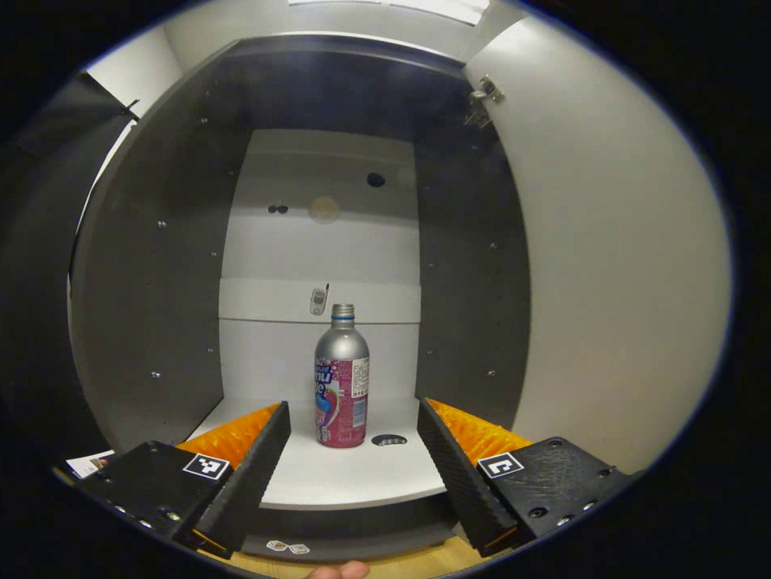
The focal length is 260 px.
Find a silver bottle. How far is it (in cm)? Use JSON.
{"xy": [340, 378], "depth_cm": 26.0}
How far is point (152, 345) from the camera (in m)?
0.185
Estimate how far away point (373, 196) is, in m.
0.460
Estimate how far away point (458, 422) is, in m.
0.110
